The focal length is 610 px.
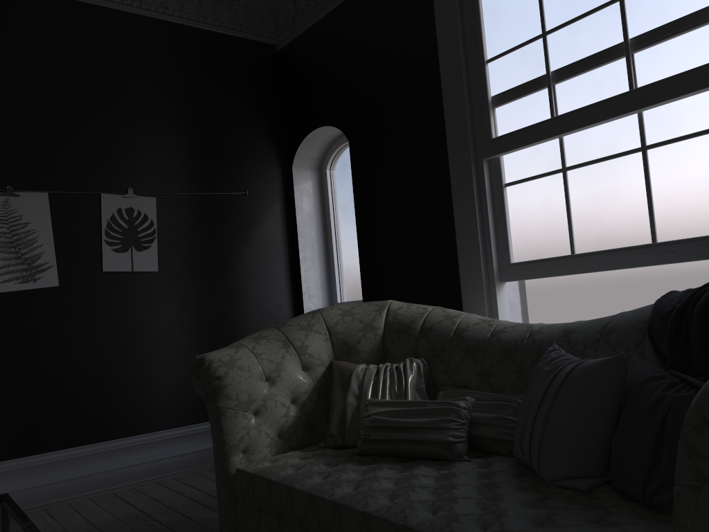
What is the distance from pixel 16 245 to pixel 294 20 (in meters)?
2.85

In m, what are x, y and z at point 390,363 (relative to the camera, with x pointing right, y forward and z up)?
(0.19, 3.25, -0.45)

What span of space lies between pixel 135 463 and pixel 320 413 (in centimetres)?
198

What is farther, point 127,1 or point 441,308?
point 127,1

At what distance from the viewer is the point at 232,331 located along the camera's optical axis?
499 cm

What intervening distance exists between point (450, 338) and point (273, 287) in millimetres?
2513

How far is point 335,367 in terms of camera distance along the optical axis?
318cm

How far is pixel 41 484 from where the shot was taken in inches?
159

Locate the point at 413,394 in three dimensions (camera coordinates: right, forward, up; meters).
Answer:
(0.28, 2.94, -0.56)

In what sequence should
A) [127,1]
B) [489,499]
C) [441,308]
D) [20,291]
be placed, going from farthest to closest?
[127,1] > [20,291] > [441,308] > [489,499]

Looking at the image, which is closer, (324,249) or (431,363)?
(431,363)

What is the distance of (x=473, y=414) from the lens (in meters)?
2.62

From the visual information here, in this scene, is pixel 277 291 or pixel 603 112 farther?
pixel 277 291

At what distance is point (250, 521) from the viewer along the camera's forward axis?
8.92ft

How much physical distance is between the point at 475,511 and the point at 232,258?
354cm

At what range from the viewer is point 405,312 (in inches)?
131

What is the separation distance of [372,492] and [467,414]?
583 mm

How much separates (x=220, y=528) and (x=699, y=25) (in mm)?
3119

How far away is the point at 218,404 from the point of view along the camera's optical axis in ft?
9.56

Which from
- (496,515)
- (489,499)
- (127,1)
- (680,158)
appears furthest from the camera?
(127,1)

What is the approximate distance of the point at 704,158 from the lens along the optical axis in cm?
268

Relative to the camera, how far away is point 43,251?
419 centimetres

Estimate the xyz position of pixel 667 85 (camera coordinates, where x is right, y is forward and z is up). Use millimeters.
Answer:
(1387, 2718, 853)
